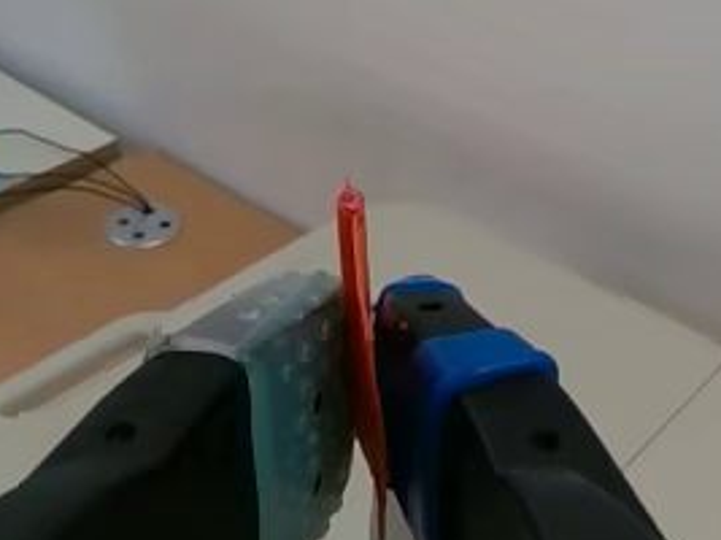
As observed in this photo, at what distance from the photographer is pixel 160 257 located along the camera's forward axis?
106.1cm

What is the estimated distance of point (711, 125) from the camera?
717 millimetres

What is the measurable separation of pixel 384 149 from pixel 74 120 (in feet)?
1.50

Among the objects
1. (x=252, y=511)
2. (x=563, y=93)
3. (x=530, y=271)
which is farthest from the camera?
(x=563, y=93)

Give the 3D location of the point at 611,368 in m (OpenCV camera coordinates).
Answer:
(0.149, 0.058, 0.615)

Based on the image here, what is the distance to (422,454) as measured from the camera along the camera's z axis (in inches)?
4.11

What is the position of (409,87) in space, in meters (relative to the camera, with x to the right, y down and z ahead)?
(0.042, -0.154, 0.899)

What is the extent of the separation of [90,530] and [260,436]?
0.03 metres

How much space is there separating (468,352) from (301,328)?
2.1 cm

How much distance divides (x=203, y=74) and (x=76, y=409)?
57.3 cm

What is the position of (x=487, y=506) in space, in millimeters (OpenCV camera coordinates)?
(11, 20, 90)

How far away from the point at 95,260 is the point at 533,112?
0.47 m

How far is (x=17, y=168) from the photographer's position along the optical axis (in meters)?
1.16

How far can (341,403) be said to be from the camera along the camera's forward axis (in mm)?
128

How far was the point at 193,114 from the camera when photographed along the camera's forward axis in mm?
1131

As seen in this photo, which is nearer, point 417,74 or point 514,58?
point 514,58

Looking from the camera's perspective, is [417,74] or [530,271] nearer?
[530,271]

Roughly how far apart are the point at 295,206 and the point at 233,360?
985 millimetres

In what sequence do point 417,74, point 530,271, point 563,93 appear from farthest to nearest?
point 417,74 > point 563,93 > point 530,271

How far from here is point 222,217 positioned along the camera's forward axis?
1117 millimetres

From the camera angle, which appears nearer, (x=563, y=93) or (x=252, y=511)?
(x=252, y=511)

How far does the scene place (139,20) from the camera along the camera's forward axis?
1116 millimetres

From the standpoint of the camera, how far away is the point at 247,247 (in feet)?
3.52
